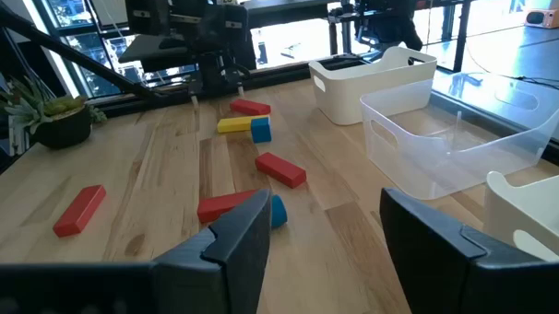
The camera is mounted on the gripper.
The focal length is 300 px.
In the gripper's frame of reference, is the red bar block located at (x=75, y=218) up or down from the jaws' axis, and how much? Answer in a sentence. In the eye-in-hand camera, the up/down gap between the gripper's aim and the red bar block located at (x=75, y=218) is 13.7 cm down.
Are my finger tips less than 60 cm off from the blue block located at (x=261, y=123)? (yes/no) yes
Fingertips to the yellow block located at (x=231, y=124): how far? Reply in plain English. Distance from the fingertips to the yellow block located at (x=231, y=124): 43.2 cm.
